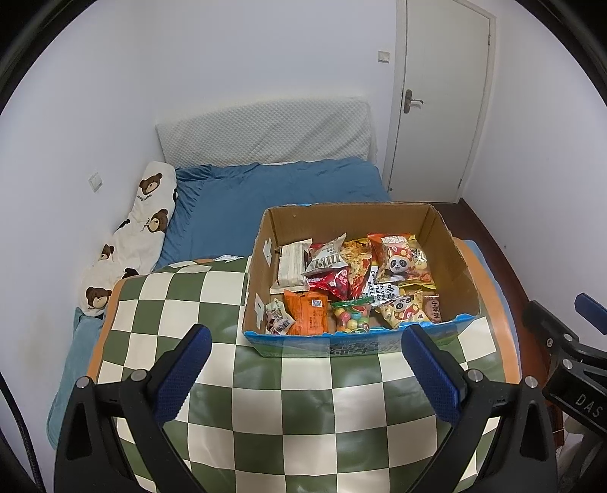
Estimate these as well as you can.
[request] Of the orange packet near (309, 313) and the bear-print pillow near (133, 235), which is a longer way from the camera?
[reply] bear-print pillow
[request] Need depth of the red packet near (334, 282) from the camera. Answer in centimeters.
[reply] 37.6
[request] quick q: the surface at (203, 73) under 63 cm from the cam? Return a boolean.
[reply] false
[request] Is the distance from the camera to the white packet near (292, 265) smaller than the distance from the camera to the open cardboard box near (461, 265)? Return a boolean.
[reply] false
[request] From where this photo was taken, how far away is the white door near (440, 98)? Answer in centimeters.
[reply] 116.8
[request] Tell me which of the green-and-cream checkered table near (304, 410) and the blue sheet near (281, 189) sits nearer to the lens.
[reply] green-and-cream checkered table
